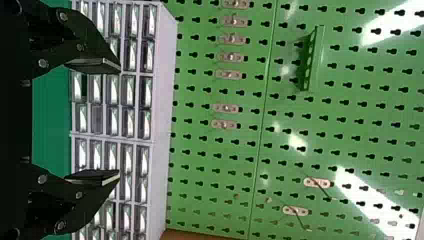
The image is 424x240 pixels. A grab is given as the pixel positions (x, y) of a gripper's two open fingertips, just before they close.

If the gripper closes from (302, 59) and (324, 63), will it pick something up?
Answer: Yes

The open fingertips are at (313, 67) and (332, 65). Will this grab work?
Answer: No

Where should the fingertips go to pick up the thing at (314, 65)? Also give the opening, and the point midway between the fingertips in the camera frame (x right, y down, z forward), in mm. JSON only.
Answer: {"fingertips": [[300, 69], [326, 51]], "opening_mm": 84, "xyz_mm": [277, -169, 594]}

